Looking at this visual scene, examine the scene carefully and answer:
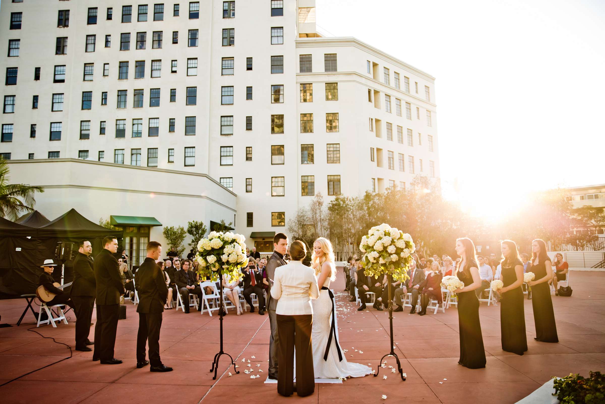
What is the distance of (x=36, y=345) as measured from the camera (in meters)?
7.97

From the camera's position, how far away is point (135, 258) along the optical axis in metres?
26.5

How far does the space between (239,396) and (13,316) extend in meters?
10.6

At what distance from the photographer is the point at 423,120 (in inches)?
2034

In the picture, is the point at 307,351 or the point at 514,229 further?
the point at 514,229

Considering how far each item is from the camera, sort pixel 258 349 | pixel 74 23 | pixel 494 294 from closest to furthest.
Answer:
pixel 258 349 → pixel 494 294 → pixel 74 23

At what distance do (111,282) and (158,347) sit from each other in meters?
1.51

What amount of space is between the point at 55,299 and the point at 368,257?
8523 mm

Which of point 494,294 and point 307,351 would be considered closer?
point 307,351

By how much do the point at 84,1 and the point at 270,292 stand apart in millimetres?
51170

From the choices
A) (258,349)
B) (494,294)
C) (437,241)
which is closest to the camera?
(258,349)

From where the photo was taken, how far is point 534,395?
4297 millimetres

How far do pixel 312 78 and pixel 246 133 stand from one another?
9962 millimetres

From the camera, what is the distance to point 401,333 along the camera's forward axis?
887 cm

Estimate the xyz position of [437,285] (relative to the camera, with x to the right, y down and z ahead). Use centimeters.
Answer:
(432, 269, 1212)

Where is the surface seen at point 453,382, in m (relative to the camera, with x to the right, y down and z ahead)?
(2.17, 2.59, 5.44)

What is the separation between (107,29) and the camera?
42.7 metres

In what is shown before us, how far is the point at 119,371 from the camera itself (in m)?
6.19

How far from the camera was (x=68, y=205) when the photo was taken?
2292cm

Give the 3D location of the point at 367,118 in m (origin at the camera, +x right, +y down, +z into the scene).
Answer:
(7.55, -9.75, 44.00)

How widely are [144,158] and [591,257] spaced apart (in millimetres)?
46747

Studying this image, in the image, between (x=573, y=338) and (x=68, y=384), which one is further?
(x=573, y=338)

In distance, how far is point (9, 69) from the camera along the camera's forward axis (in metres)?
42.7
